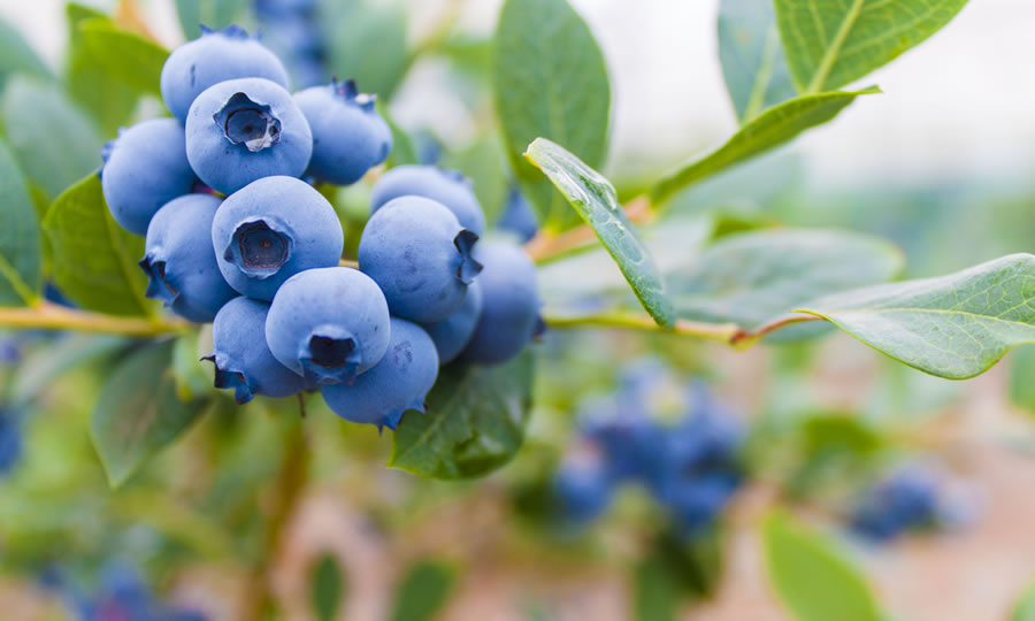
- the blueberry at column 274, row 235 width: 14 millimetres
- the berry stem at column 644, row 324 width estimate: 2 millimetres
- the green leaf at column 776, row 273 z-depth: 152 millimetres
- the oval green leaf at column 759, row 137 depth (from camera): 126 millimetres
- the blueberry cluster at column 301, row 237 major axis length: 50 millimetres
